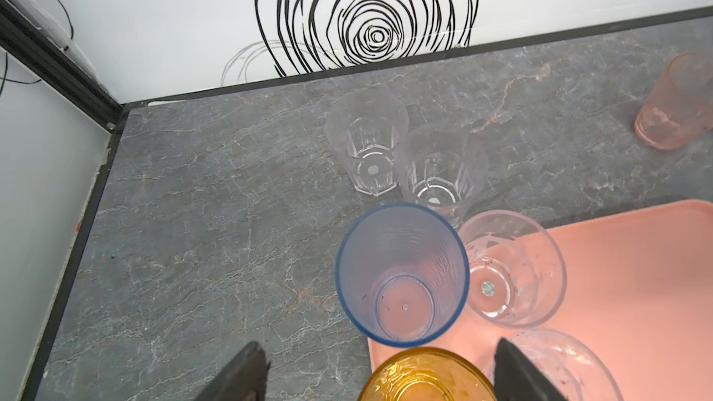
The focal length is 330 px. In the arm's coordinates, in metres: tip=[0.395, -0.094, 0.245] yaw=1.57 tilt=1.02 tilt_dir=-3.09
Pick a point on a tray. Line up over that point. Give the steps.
Tray: at (681, 305)
Spot straight below the gripper: (392, 371)
Error right in the image ≈ 0.267 m
Error up in the image ≈ 0.051 m
Image right, in the arm's axes = (cos(yaw), sin(yaw)) = (cos(1.57), sin(1.57)) = (0.001, 1.000)
Image up, in the arm's axes = (-sin(yaw), cos(yaw)) = (-1.000, 0.001)
Move = error right · image right + error up · image up = 0.267 · (0.001, 1.000) + 0.051 · (-1.000, 0.001) = (-0.051, 0.267) m
Goal = tip + move = (0.395, -0.094) + (-0.051, 0.267) = (0.344, 0.173) m
Distance to move = √((-0.051)² + 0.267²) = 0.272 m
Lined up before the move (within 0.02 m)? 0.272 ≥ 0.02, so no
